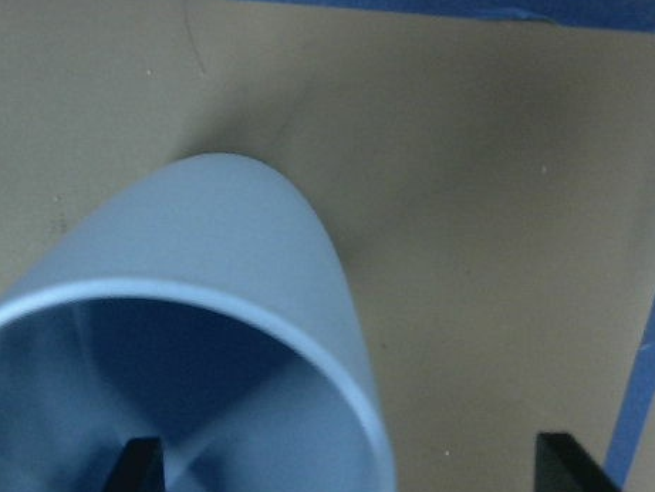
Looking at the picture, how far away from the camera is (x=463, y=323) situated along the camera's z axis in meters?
0.213

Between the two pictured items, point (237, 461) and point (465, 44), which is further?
point (465, 44)

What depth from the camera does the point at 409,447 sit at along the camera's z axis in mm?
234

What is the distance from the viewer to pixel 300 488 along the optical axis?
141 mm

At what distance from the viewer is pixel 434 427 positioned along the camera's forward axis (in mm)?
230

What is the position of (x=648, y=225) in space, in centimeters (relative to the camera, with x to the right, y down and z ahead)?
(9.6, -0.6, 20.0)

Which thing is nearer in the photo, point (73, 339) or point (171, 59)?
point (73, 339)

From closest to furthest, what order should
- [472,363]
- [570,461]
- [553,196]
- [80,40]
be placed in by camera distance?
[570,461] < [80,40] < [553,196] < [472,363]

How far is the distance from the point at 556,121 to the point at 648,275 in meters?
0.060

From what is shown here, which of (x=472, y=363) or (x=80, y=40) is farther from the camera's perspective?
(x=472, y=363)

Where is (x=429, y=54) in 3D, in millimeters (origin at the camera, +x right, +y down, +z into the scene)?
(28, -52, 178)

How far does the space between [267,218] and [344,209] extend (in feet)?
0.206

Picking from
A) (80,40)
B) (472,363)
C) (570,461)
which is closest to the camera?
(570,461)

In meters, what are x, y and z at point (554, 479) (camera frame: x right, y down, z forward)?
(0.047, 0.048, 0.141)

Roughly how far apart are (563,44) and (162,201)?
0.116 metres

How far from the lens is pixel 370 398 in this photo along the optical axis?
0.097 meters

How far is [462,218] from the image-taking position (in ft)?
0.650

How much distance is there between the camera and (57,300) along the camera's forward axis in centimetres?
9.3

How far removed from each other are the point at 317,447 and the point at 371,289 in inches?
2.74

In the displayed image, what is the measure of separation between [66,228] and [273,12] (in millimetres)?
90

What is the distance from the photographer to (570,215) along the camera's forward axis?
0.651 ft

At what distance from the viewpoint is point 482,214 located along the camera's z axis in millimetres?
198

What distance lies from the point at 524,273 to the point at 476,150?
0.044 meters
